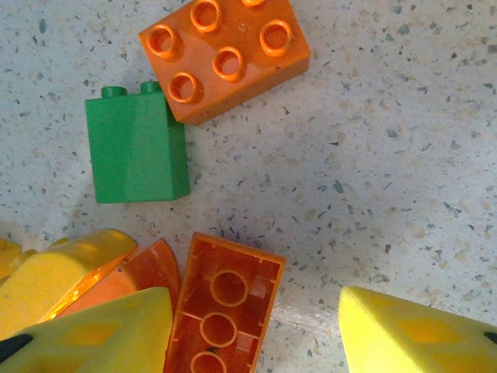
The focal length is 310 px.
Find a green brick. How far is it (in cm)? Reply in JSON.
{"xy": [136, 151], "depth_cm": 10.7}
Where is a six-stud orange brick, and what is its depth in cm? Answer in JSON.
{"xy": [226, 54], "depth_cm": 9.2}
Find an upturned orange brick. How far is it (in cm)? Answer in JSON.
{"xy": [226, 307], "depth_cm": 10.4}
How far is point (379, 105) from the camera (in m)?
0.107
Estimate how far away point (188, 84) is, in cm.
9.7
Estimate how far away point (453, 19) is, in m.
0.100
